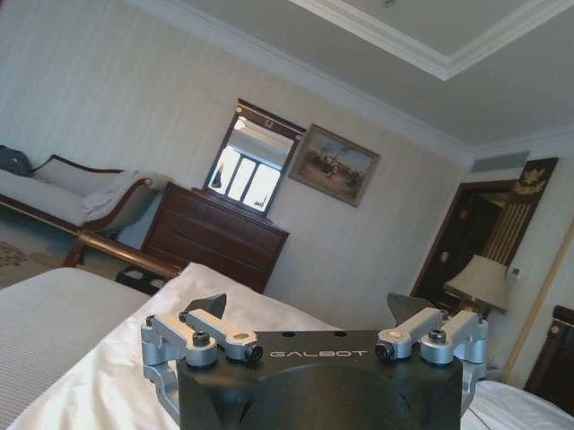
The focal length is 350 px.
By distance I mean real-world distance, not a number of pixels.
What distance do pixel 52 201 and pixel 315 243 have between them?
2384 mm

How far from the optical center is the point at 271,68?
11.691 ft

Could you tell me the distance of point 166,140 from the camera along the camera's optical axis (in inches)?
138.07

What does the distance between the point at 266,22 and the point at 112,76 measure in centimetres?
159.2

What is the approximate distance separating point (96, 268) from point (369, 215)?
2.633m

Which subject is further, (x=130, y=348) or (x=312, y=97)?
(x=312, y=97)

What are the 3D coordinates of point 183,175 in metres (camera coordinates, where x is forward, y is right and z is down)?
(3.546, -1.054, -0.455)

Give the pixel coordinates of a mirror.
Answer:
(247, 161)

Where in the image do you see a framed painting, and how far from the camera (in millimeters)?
[334,165], 3706 millimeters

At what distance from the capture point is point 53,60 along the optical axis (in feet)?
10.951

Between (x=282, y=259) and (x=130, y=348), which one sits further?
(x=282, y=259)

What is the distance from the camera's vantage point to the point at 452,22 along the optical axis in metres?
2.322

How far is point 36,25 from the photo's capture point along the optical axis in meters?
3.301

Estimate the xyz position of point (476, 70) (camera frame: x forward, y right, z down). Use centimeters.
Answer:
(251.1, 134.5, -107.7)

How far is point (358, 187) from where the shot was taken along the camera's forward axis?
3751 millimetres

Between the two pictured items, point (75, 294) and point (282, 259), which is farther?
point (282, 259)

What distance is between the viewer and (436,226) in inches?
152.78

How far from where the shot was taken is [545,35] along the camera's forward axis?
1971mm

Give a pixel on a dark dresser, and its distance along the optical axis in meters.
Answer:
(214,236), 3.161 meters

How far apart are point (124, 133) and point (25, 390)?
122.78 inches
